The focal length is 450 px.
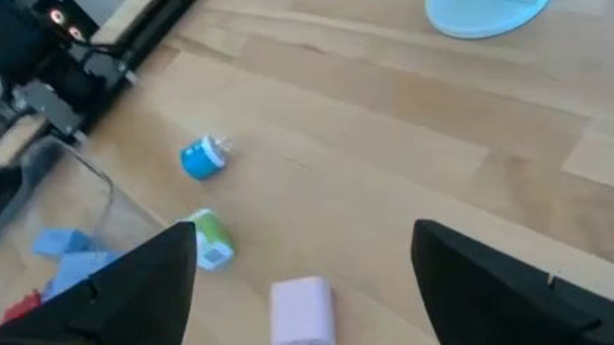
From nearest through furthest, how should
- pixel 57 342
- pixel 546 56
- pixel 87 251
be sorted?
1. pixel 57 342
2. pixel 546 56
3. pixel 87 251

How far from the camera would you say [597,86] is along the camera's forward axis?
339 millimetres

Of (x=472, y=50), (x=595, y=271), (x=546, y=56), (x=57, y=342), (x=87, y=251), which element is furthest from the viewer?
(x=87, y=251)

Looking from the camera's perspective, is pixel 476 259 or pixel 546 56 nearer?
pixel 476 259

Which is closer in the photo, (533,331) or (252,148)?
(533,331)

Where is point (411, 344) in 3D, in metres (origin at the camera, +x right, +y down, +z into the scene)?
(0.066, 0.110, 0.299)

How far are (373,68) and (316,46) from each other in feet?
0.274

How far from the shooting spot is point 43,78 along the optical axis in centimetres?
55.0

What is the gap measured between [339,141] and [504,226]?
15.4 centimetres

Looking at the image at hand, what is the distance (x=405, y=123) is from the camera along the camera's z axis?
0.390 m

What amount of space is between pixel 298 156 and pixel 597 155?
0.742 feet

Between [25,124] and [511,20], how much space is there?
26.88 inches

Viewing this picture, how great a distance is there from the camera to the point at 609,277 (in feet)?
0.907

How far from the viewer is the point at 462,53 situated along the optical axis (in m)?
0.403

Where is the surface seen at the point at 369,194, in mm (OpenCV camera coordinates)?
(49, 17, 369)

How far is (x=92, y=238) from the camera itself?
1.544 feet

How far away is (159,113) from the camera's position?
1.794 ft

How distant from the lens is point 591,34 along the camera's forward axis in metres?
0.363

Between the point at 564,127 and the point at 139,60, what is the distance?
529mm

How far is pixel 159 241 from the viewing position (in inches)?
3.56

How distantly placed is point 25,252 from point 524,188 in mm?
531

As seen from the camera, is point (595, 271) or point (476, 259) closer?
point (476, 259)

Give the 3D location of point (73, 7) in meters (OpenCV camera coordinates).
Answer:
(-1.228, -0.866, 2.243)
